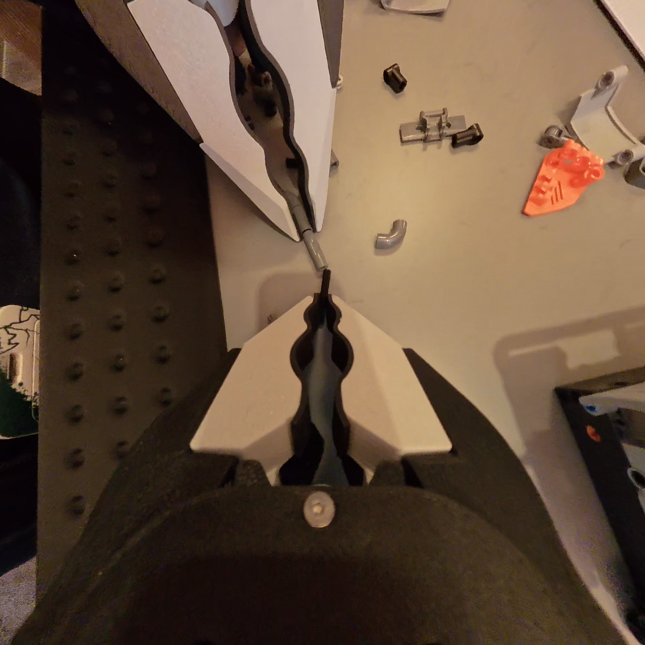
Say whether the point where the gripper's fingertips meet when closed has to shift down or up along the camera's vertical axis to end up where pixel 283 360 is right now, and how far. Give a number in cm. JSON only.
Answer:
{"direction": "down", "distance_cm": 2.7}

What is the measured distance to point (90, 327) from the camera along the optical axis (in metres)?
0.14

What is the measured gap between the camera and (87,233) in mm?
155

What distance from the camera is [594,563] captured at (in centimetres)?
12.2

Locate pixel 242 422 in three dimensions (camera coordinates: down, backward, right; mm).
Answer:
(25, -69, -20)

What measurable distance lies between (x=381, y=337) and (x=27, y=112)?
0.28 m

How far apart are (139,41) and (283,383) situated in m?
0.13

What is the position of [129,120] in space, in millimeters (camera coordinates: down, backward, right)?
(-125, -167, -119)

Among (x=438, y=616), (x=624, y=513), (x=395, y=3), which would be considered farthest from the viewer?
(x=395, y=3)

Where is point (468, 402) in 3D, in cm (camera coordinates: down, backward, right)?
(2.2, -7.5, 4.1)

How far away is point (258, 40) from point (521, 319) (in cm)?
17.1

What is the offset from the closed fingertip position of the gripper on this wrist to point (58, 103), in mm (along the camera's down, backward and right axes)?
(-125, -21, -169)

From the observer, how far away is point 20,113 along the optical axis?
18.1 centimetres

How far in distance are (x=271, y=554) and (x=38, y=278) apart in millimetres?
217

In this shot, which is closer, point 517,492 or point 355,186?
point 517,492

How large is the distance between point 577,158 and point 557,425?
0.14 metres

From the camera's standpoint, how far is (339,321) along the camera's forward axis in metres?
0.11

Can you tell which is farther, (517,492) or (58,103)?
(58,103)

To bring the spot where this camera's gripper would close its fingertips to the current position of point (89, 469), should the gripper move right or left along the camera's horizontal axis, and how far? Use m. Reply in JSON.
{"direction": "left", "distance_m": 0.114}

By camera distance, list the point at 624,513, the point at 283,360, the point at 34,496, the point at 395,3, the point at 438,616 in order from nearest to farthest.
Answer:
1. the point at 438,616
2. the point at 283,360
3. the point at 624,513
4. the point at 34,496
5. the point at 395,3

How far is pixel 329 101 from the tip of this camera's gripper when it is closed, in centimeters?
8.9

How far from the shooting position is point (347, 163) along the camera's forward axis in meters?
0.17

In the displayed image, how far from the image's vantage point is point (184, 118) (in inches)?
4.28

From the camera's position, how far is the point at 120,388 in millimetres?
138

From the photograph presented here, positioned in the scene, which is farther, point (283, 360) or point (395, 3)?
point (395, 3)

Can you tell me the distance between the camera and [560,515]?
0.13 metres

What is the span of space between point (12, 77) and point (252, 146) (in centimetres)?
243.4
